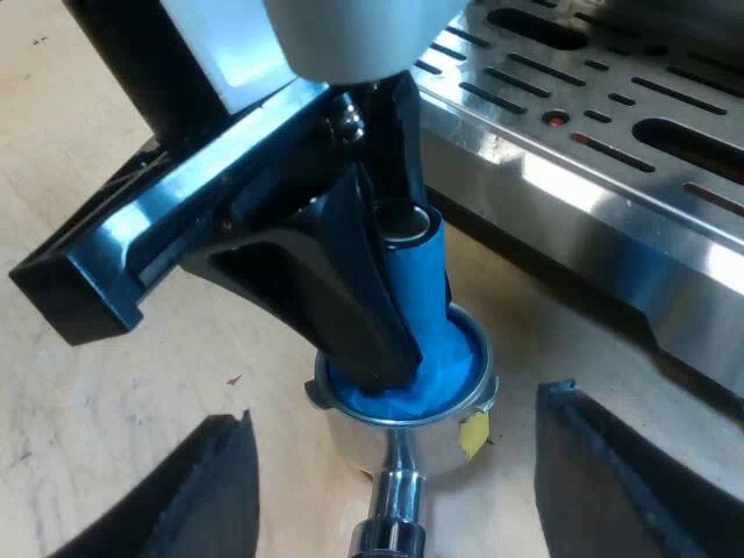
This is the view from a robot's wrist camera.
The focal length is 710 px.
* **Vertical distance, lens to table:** 0.226m
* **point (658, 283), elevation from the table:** 0.040m
